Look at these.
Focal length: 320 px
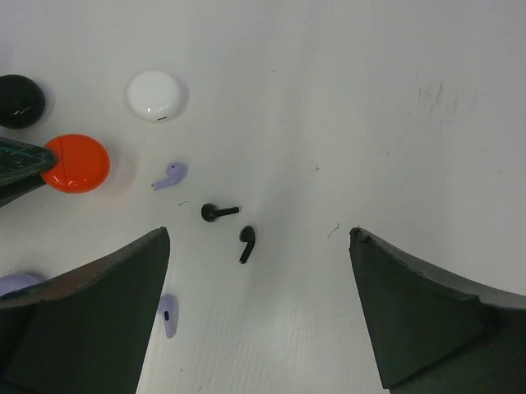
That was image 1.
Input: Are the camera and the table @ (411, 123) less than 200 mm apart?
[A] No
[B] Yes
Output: [A] No
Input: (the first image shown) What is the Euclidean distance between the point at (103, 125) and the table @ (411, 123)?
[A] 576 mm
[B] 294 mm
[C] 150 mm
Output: [B] 294 mm
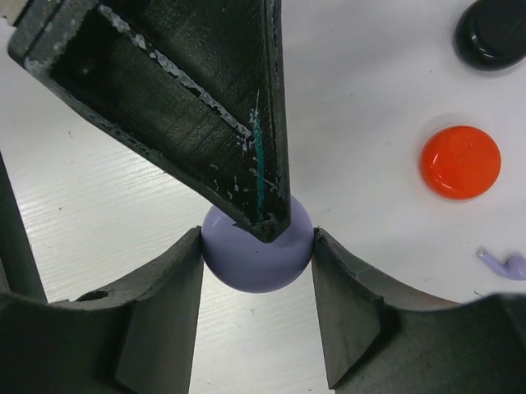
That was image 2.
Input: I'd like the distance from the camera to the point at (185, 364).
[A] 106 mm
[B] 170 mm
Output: [A] 106 mm
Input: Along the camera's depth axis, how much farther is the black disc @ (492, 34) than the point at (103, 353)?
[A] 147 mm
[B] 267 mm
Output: [A] 147 mm
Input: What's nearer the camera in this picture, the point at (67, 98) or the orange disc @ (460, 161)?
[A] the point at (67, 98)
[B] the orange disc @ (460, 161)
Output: [A] the point at (67, 98)
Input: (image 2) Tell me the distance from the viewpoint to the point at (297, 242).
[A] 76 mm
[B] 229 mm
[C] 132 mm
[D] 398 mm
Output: [C] 132 mm
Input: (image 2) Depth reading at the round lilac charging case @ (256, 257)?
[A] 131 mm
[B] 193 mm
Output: [A] 131 mm
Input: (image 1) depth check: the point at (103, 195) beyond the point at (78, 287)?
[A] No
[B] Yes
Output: [B] Yes
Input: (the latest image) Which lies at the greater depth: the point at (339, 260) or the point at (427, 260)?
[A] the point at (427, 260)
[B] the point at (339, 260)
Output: [A] the point at (427, 260)
